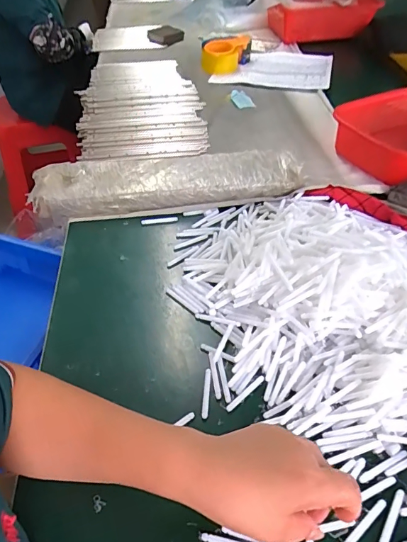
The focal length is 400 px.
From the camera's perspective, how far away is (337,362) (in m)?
0.465

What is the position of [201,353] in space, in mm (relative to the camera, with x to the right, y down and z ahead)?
(-4, 100, 488)

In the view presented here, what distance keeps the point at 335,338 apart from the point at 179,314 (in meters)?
0.192

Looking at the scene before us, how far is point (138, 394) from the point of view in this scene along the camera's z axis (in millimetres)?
444

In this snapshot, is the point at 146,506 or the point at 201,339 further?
the point at 201,339

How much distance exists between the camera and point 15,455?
0.333m

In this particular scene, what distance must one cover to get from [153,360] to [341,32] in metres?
1.205

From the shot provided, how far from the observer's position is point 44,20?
1192 mm

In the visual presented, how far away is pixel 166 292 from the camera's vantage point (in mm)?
543

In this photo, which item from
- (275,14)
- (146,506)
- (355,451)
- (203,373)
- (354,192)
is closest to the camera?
(146,506)

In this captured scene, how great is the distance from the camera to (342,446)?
1.354 feet

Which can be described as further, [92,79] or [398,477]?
[92,79]

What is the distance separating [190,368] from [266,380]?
8.8cm

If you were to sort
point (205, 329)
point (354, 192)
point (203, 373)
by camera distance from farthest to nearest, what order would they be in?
point (354, 192) → point (205, 329) → point (203, 373)

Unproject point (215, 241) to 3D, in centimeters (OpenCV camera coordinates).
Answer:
(1.8, -4.4, 61.8)

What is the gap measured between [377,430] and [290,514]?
0.567ft

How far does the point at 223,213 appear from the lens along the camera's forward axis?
0.673 metres

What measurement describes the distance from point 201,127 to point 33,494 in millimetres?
638

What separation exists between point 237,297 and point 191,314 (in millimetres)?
63

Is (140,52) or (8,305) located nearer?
(8,305)

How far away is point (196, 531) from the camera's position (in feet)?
1.158

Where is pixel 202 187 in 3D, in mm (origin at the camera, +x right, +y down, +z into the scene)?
(-3, -137, 670)

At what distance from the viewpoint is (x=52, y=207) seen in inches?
24.69
